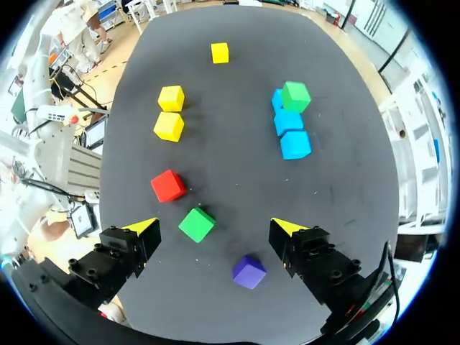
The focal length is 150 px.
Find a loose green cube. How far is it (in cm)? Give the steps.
Location: (196, 223)
Opposite edges: (186, 215), (208, 234)
Apparent size = √((208 − 186)² + (234 − 215)²) = 29 px
True size ≈ 3.2 cm
Depth = focal length × true size ÷ apparent size = 150 × 3.2 ÷ 29 = 16.6 cm
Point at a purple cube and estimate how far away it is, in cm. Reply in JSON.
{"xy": [248, 272], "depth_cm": 14.3}
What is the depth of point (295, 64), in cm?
24.0
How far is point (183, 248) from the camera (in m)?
0.182
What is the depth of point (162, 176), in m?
0.172
